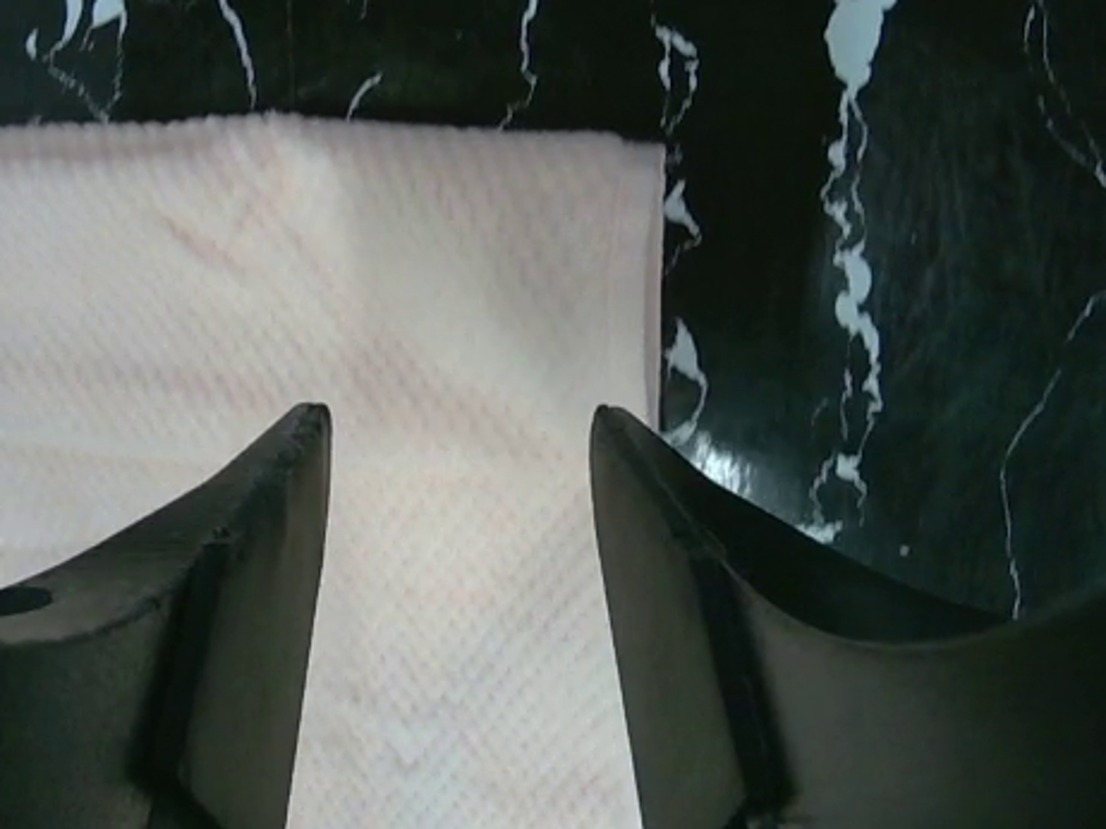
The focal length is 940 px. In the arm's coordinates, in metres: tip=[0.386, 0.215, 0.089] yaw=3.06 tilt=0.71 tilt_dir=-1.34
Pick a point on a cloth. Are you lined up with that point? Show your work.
Cloth: at (15, 334)
Going straight down, the gripper lands at: (530, 341)
Offset right in the image ≈ -0.141 m
Offset up in the image ≈ -0.008 m
Image right, in the arm's axes = (cos(yaw), sin(yaw)) = (cos(3.06), sin(3.06)) = (-0.997, 0.082)
Image up, in the arm's axes = (-sin(yaw), cos(yaw)) = (-0.082, -0.997)
Move = offset right * image right + offset up * image up = -0.141 * (-0.997, 0.082) + (-0.008) * (-0.082, -0.997) = (0.141, -0.004) m
Goal = tip + move = (0.386, 0.215) + (0.141, -0.004) = (0.527, 0.211) m
Length of the move = sqrt(0.141^2 + (-0.004)^2) = 0.141 m
Lined up (within 0.02 m)? 0.141 >= 0.02, so no
